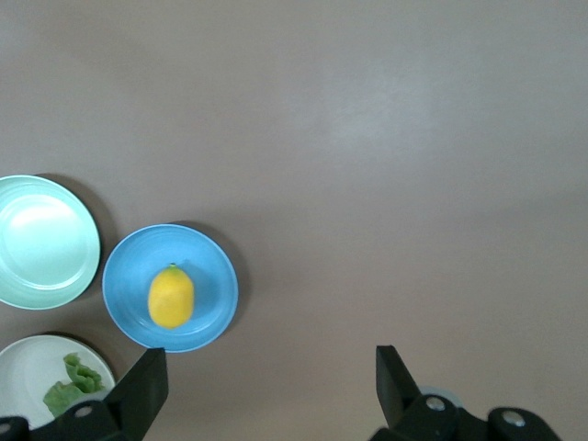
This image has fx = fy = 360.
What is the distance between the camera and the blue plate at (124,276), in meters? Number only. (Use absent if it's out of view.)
0.525
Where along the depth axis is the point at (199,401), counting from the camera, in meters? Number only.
0.576
